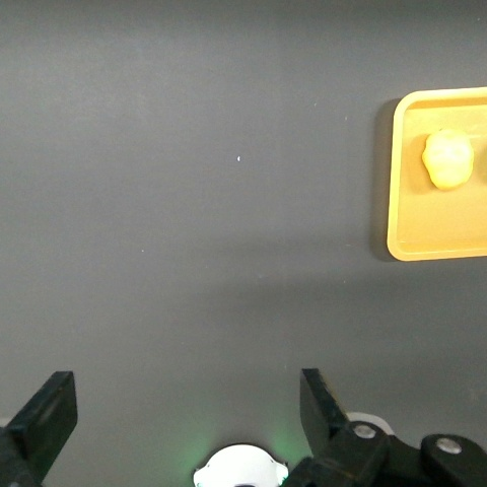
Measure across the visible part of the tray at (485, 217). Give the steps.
Physical size ≈ 26.5 cm
Opposite edges: (461, 89), (461, 257)
Apparent size = 257 − 89 = 168 px
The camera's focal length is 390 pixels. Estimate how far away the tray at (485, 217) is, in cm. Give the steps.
Distance = focal length × physical size / apparent size = 390 × 26.5 / 168 = 61.5 cm
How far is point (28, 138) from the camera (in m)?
0.613
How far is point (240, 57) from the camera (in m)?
0.589
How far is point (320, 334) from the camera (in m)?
0.710
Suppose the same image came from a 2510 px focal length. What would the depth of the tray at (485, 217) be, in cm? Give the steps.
Distance = focal length × physical size / apparent size = 2510 × 26.5 / 168 = 395.9 cm
